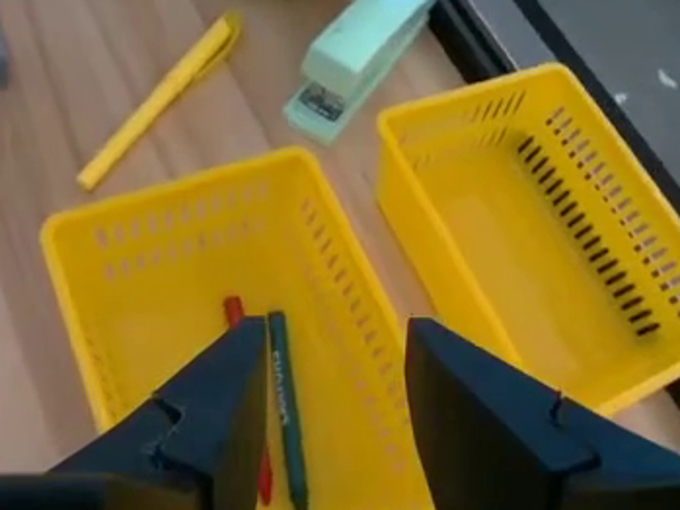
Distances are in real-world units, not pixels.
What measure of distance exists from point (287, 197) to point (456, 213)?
0.328 ft

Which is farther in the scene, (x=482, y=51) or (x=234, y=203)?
(x=482, y=51)

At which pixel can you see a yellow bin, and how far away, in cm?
(176, 259), 28.3 cm

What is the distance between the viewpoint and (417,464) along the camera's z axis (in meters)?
0.249

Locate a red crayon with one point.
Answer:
[236, 318]

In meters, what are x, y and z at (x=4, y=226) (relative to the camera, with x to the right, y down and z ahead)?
(-0.154, -0.013, 0.278)

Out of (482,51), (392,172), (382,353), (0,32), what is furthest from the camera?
(482,51)

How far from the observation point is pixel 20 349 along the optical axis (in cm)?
25.8

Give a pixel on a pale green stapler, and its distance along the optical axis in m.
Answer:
(357, 51), 0.302 m

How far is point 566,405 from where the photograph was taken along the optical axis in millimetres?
77

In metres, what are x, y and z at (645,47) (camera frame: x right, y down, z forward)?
(0.792, -0.541, 1.700)

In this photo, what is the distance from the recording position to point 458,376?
0.279 feet

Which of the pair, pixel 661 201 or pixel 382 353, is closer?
pixel 382 353

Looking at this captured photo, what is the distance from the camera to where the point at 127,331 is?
0.885 ft

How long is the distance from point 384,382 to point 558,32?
162.0 centimetres

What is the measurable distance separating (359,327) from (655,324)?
0.155m

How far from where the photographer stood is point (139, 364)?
266 millimetres

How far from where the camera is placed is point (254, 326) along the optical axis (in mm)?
101

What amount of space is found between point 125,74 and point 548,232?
239mm

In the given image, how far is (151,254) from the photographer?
27.1cm
